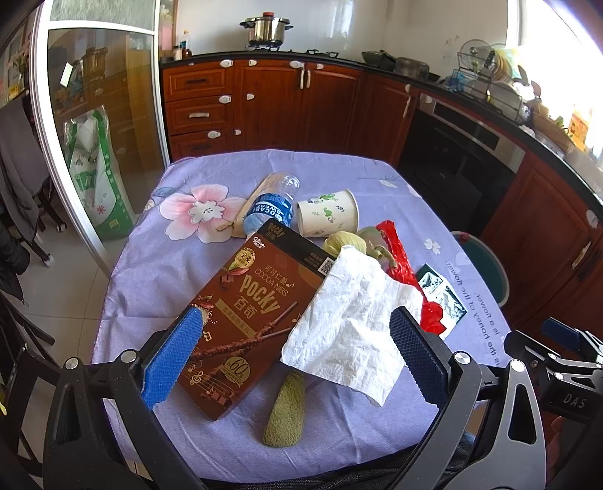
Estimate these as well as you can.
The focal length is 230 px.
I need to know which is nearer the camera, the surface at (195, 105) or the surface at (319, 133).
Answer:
the surface at (195, 105)
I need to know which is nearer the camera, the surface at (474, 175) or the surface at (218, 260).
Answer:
the surface at (218, 260)
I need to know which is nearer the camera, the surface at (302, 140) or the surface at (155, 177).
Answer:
the surface at (155, 177)
